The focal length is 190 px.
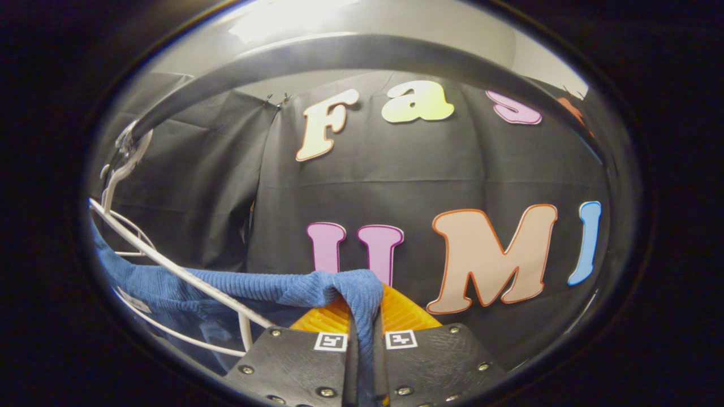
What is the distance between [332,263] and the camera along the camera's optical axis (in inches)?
19.27

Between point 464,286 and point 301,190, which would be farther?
point 301,190

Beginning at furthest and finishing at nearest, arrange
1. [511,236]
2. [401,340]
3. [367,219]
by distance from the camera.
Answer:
[367,219] > [511,236] > [401,340]

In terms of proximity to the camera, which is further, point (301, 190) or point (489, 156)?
point (301, 190)

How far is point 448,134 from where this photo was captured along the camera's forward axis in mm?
407

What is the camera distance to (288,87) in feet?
2.58

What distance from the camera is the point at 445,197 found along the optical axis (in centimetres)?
38.4

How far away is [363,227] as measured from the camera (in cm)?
45.9

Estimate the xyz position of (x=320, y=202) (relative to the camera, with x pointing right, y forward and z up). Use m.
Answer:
(-0.127, 0.532, 0.020)

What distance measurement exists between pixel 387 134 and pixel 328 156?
20.3 centimetres

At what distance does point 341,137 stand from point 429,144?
285 mm

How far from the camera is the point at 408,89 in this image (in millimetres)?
484

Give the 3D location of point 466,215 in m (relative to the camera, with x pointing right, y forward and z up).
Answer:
(0.219, 0.337, -0.017)

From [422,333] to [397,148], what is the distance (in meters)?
0.47

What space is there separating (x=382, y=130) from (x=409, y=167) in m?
0.17

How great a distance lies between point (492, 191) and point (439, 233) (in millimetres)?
172

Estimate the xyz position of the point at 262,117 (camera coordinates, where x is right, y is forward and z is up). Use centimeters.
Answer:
(-53.1, 73.1, 54.1)

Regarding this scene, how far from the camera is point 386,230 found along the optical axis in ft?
1.42

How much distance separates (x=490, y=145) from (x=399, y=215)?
328mm

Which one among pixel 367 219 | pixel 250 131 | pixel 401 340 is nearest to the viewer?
pixel 401 340

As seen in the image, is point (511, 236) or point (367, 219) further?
point (367, 219)

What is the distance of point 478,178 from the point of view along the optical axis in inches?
14.09

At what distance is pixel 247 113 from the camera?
0.65 m
